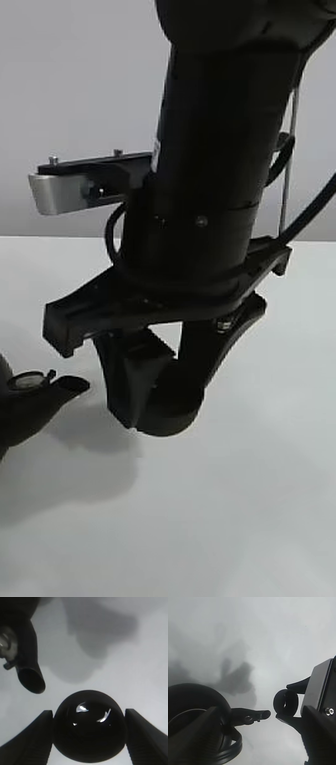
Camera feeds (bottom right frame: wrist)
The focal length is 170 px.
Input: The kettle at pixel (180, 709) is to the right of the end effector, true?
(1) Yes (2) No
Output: (2) No
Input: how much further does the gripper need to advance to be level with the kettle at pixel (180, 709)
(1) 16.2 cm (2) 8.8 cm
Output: (2) 8.8 cm
